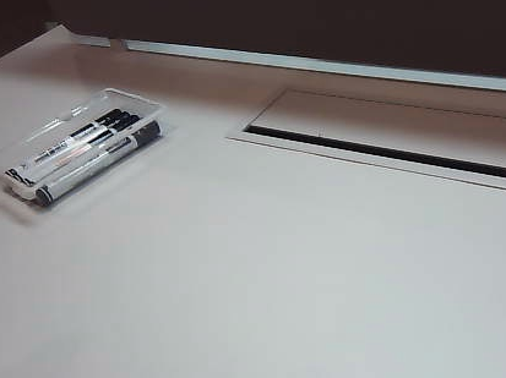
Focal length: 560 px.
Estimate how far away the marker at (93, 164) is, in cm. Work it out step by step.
Real size ~ 14.6 cm
Edge pixels: (38, 199), (158, 125)
Apparent size = sqrt((158 - 38)**2 + (199 - 125)**2) = 141 px
Depth = focal length * real size / apparent size = 560 * 14.6 / 141 = 58.0 cm
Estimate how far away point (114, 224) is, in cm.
50.0
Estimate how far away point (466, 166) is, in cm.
48.8
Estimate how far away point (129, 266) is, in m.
0.455
